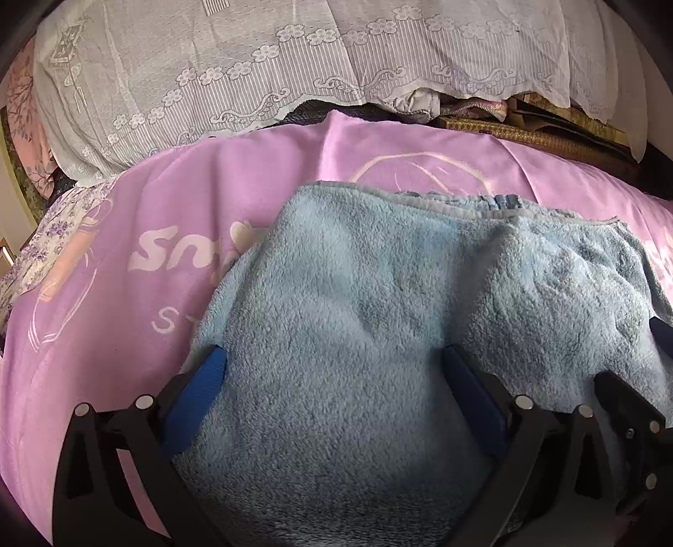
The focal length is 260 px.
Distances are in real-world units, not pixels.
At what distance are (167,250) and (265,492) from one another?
19.8 centimetres

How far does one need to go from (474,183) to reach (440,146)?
0.07 metres

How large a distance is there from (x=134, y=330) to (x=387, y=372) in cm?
16.2

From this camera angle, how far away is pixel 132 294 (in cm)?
15.7

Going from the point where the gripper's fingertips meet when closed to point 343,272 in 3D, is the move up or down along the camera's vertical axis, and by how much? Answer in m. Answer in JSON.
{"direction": "up", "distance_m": 0.037}

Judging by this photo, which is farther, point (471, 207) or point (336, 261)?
point (471, 207)

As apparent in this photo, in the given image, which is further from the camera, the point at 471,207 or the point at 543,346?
the point at 471,207

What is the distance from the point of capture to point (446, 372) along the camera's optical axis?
9.9 centimetres

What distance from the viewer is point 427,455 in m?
0.08

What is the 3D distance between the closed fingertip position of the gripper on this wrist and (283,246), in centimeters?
5.7

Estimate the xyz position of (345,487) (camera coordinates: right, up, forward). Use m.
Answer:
(0.004, -0.076, 0.071)

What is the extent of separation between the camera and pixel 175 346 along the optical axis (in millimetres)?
134

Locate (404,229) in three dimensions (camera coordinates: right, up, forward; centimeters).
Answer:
(3.9, 2.6, 14.1)

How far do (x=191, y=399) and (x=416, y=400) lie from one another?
8.6 cm

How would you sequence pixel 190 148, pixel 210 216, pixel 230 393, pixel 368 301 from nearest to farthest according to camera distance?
1. pixel 230 393
2. pixel 368 301
3. pixel 210 216
4. pixel 190 148

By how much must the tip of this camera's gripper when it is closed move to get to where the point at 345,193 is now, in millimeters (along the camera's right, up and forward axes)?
(7, 86, 24)

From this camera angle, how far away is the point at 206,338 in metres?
0.11

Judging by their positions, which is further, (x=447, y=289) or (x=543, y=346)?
(x=447, y=289)

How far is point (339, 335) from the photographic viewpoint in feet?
0.36

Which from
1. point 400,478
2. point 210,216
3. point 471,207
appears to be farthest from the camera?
point 210,216

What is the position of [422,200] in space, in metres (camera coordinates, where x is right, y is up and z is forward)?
(0.055, 0.048, 0.152)

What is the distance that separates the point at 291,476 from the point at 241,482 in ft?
0.07

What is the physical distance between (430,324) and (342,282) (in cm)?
4.7

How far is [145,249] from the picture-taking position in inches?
7.51

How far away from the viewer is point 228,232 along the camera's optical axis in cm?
19.4

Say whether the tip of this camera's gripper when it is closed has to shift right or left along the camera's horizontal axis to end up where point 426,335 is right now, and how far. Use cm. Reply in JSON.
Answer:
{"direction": "right", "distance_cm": 4.2}

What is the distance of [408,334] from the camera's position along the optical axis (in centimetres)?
11.0
